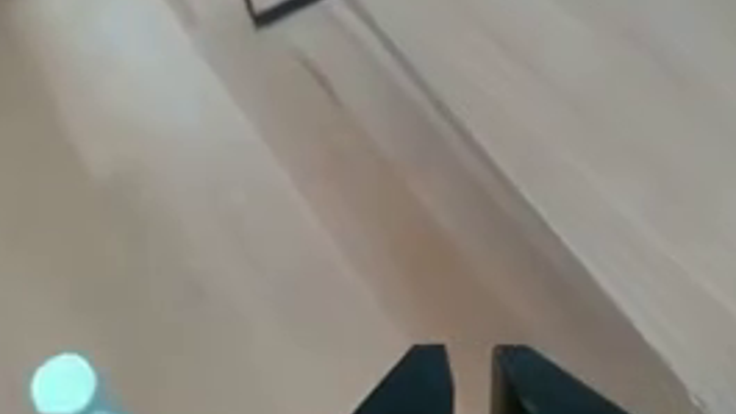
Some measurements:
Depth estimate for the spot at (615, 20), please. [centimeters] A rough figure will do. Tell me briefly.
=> 33 centimeters or so.
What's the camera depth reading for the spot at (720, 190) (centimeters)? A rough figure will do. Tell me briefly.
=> 28 centimeters, roughly.
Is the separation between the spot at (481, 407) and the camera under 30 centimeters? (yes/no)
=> no
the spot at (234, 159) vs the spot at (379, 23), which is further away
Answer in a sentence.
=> The spot at (234, 159) is deeper.
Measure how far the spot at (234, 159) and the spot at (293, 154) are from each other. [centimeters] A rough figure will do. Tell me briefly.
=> 3 centimeters or so.
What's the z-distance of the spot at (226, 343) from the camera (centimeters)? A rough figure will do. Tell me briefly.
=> Around 44 centimeters.
